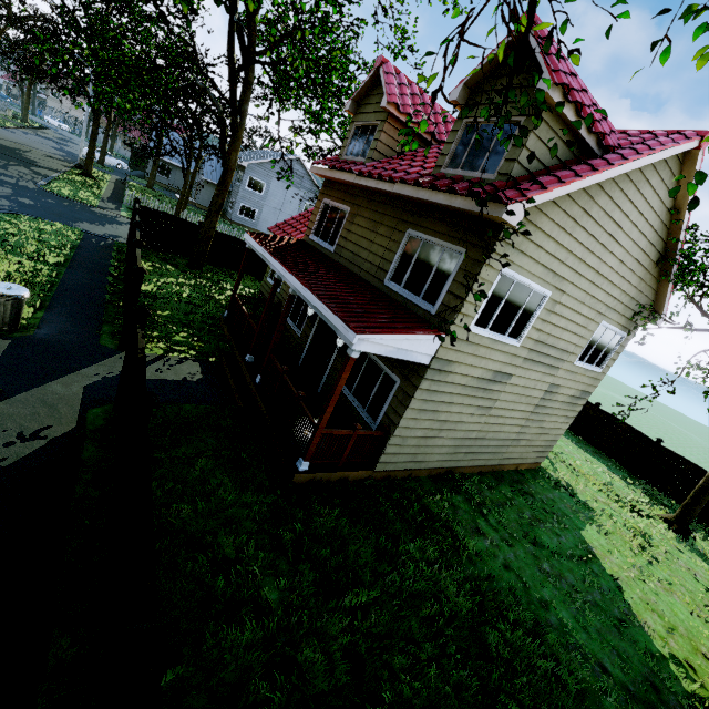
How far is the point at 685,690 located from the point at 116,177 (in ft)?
163

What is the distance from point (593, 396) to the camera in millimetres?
35000

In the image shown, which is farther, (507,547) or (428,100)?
(428,100)

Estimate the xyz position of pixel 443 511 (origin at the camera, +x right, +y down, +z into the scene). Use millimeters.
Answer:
(2062, 3624, 8195)

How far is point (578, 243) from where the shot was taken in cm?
759

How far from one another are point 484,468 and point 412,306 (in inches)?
237

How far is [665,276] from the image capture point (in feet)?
32.6

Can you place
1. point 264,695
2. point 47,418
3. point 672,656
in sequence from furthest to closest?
point 672,656
point 47,418
point 264,695

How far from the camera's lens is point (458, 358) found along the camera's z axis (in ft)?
24.7

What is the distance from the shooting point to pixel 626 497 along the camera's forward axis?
45.3 feet

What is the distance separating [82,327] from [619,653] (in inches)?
548

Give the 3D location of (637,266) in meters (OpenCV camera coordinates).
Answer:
(7.36, -2.29, 9.22)

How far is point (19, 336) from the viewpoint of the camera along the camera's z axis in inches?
316

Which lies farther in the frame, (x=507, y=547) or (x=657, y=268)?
(x=657, y=268)

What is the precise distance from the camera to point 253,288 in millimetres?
18922

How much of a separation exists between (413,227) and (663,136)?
18.5 ft

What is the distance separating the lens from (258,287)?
782 inches

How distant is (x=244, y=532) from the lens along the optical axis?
5.70 meters

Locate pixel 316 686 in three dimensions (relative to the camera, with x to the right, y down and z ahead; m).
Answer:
(-0.45, 3.90, 4.16)

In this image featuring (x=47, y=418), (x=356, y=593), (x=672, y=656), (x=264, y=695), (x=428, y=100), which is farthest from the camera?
(x=428, y=100)

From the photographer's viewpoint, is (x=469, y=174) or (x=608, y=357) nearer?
(x=469, y=174)

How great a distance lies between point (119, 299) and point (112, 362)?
14.0 ft

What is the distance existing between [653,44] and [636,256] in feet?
22.2
